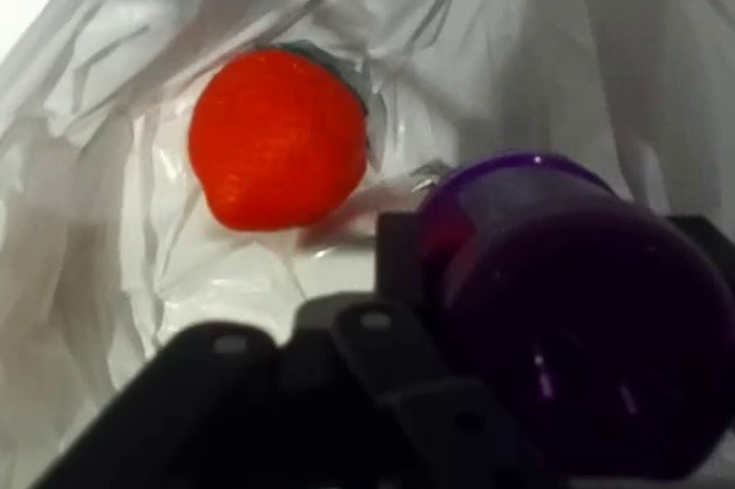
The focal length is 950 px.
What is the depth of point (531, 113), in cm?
24.6
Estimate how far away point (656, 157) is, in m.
0.249
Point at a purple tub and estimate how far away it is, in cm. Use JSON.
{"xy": [584, 344], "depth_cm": 12.9}
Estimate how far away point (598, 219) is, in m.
0.132
